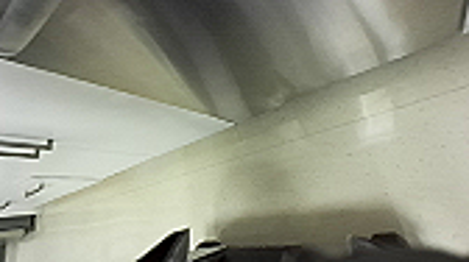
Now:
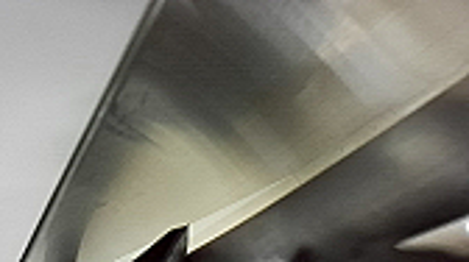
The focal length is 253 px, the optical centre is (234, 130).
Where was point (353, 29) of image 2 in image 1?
out of view
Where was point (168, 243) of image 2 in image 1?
on the gripper
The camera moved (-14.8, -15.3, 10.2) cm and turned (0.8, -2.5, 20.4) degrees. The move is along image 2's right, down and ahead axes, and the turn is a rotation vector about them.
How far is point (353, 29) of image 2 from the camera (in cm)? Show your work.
Match in image 1: out of view, so can't triangulate
Depth ≈ 18.4 cm
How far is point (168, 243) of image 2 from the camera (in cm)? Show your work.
Match in image 1: it moves with the camera, so can't triangulate
Depth ≈ 9.7 cm
